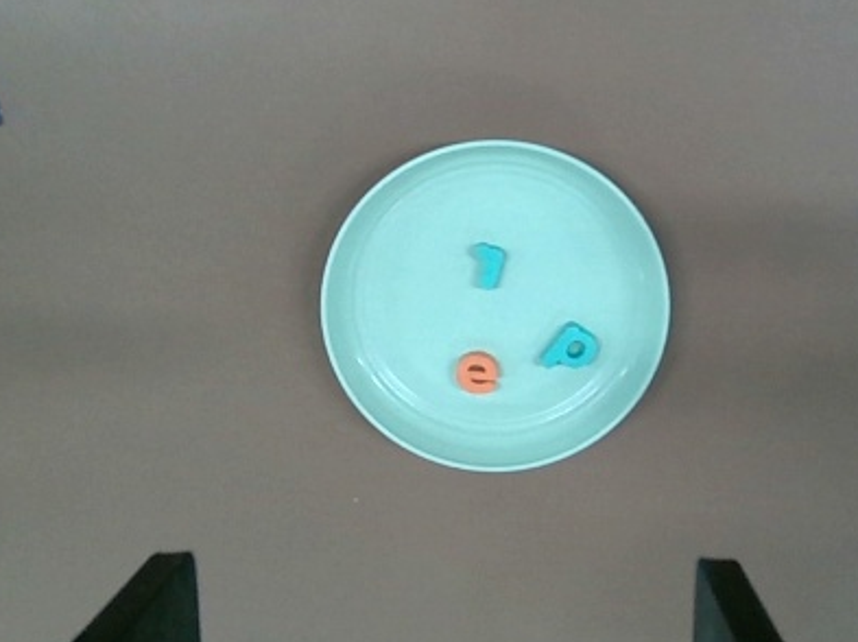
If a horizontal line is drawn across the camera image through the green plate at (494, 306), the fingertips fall below it.
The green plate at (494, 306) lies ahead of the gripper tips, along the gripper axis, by 34.1 cm.
